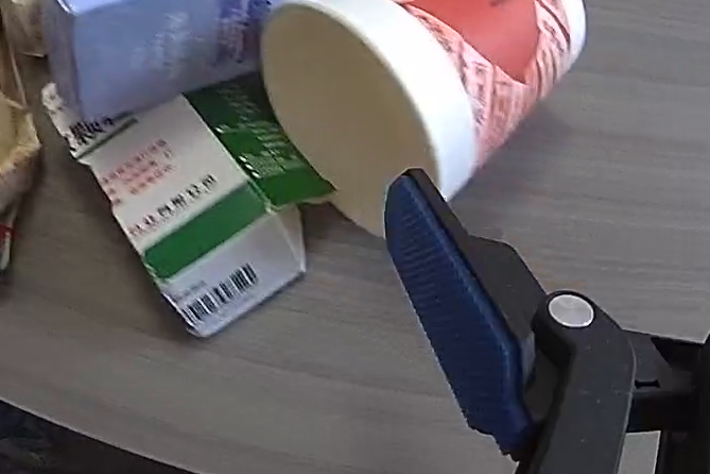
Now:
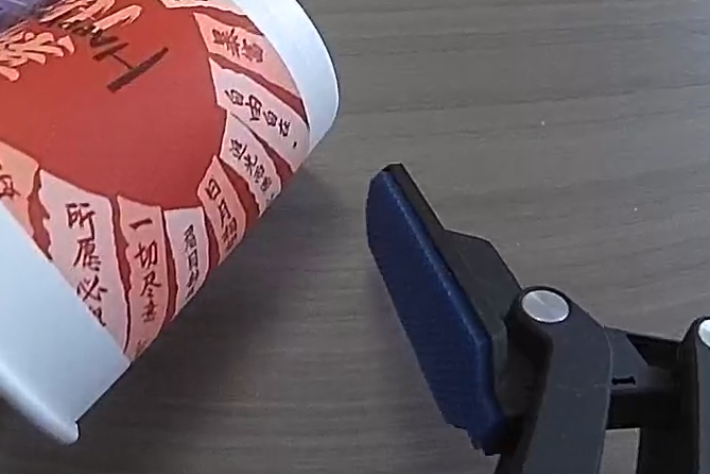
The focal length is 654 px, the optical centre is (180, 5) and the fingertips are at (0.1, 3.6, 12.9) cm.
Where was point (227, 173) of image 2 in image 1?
[537, 68]
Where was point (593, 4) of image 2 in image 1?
out of view
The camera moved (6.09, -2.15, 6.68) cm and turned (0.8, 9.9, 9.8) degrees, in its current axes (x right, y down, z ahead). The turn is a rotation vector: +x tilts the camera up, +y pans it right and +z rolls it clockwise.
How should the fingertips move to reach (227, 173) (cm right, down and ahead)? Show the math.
Match in image 1: (537, 68)
Lens distortion: too large to triangulate
Depth ≈ 10.1 cm
Right of the camera = (x − centre x) × depth / focal length = (227 − 180) × 10.1 / 654 = 0.7 cm
Down from the camera = (y − centre y) × depth / focal length = (173 − 5) × 10.1 / 654 = 2.6 cm
From the fingertips = (right, down, depth) − fingertips = (0.7, 2.6, 10.1) − (0.1, 3.6, 12.9) = (0.6, -1.0, -2.8) cm
Between the fingers? maybe
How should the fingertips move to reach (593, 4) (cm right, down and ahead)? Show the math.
Match in image 1: out of view, so can't triangulate
Depth ≈ 16.0 cm
Right of the camera ≈ 11.8 cm
Down from the camera ≈ 0.0 cm
From the fingertips = (right, down, depth) − fingertips = (11.8, 0.0, 16.0) − (0.1, 3.6, 12.9) = (11.7, -3.6, 3.1) cm
Between the fingers? no
